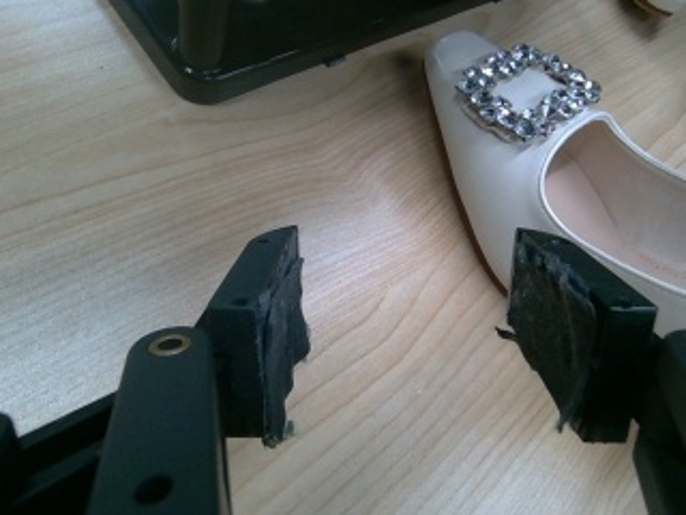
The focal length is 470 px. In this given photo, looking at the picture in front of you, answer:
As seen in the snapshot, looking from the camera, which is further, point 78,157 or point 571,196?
point 571,196

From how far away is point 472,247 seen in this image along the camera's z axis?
0.19m

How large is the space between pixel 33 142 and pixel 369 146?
4.68 inches

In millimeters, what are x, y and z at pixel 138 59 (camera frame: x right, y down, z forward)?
(-76, -74, 175)

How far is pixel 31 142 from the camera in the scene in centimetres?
15.1

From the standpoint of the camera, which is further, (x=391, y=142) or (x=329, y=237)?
(x=391, y=142)

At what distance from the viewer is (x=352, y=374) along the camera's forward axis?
0.16 m

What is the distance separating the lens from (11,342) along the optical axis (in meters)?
0.13

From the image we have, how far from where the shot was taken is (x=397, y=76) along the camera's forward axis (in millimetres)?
215

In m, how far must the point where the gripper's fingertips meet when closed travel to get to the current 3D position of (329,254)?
0.06

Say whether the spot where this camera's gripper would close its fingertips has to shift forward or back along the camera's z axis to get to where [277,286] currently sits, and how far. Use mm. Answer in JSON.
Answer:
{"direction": "back", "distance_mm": 23}

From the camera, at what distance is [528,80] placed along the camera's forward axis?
0.597ft

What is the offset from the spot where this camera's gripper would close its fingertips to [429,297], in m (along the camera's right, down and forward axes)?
(0.019, 0.013, 0.067)

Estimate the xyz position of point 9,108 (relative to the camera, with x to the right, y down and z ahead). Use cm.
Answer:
(-10.7, -4.8, 15.3)

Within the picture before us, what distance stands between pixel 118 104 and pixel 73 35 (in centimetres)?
3.2

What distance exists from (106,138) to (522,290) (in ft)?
0.47

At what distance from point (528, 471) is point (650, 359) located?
4.49 inches

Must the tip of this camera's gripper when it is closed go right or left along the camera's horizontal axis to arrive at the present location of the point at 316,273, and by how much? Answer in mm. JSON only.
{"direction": "left", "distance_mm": 23}

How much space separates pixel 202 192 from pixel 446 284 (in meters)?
0.10

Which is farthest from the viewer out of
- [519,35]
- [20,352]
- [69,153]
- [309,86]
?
[519,35]

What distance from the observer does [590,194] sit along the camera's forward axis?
211 mm

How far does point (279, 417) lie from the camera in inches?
3.35

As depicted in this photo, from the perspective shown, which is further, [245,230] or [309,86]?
[309,86]

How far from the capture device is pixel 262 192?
172mm

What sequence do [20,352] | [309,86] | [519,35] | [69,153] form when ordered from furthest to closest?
[519,35] > [309,86] > [69,153] > [20,352]

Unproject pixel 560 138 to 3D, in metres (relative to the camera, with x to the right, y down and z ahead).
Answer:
(0.080, -0.044, 0.168)

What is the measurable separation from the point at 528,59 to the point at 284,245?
0.15 metres
